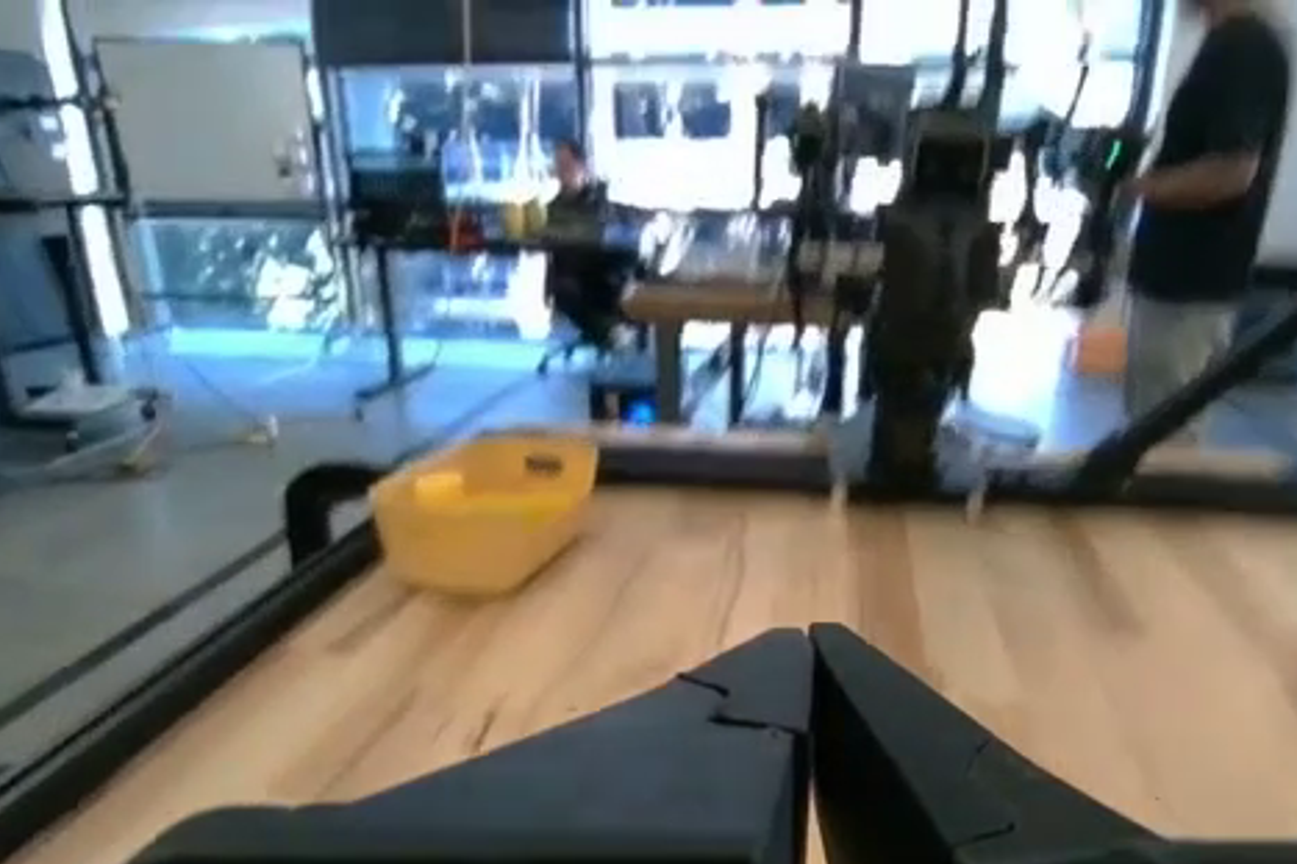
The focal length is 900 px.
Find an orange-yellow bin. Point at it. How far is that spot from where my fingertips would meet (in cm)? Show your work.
Where the fingertips would meet: pixel (803, 667), depth ≈ 11.0 cm
Orange-yellow bin: pixel (479, 509), depth ≈ 54.2 cm
Ahead = object depth − fingertip depth = 54.2 − 11.0 = 43.2 cm
Right of the fingertips ≈ -15.5 cm
Down from the fingertips ≈ -1.9 cm
Total distance = √(ahead² + right² + down²) = √(43.2² + (-15.5)² + (-1.9)²) = 45.9 cm
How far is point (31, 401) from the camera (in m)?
3.659
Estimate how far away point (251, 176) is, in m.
4.465
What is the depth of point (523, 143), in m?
4.379
